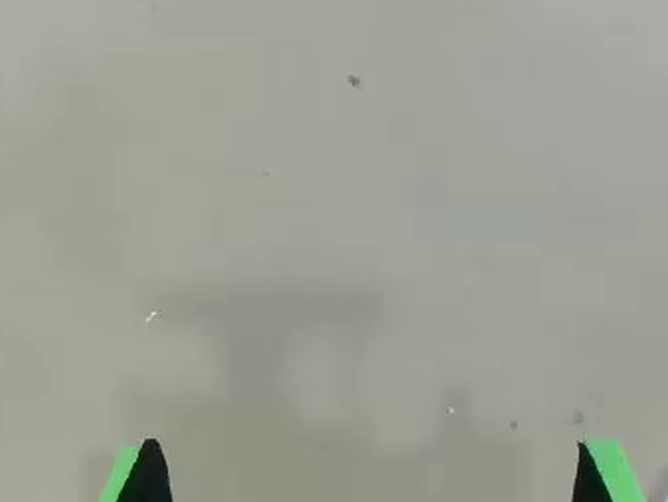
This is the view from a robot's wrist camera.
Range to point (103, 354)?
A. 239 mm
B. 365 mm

A. 239 mm

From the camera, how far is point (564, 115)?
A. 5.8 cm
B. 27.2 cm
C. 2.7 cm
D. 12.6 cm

B. 27.2 cm

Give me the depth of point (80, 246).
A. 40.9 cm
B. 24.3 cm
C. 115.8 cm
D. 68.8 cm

B. 24.3 cm

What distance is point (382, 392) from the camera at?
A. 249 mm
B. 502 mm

A. 249 mm

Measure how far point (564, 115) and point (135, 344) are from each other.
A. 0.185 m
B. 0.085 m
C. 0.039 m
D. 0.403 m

A. 0.185 m

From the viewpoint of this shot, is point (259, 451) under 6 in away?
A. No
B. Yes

A. No

